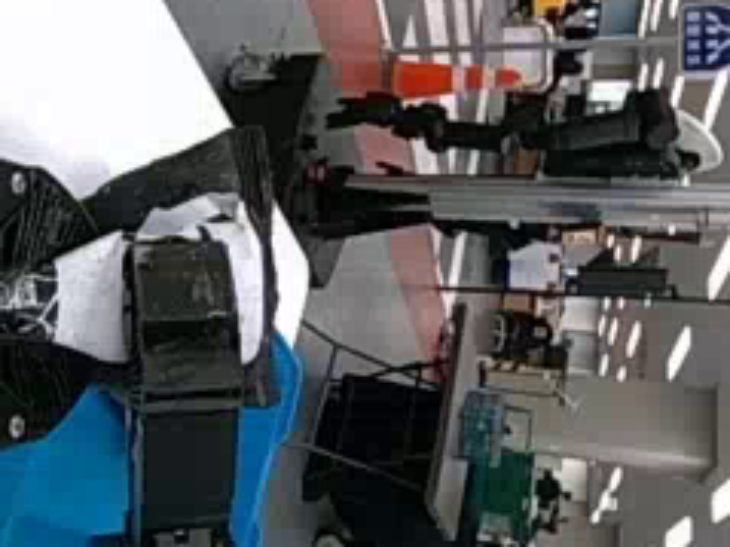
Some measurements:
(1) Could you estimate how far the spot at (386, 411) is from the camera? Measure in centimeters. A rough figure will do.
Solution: 285 cm.
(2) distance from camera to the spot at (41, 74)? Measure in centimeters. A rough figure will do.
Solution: 40 cm.
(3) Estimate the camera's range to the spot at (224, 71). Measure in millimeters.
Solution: 2108 mm.
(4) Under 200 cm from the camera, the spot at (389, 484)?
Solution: No.
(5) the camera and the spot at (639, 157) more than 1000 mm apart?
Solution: Yes.
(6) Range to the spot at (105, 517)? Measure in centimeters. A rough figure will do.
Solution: 44 cm.
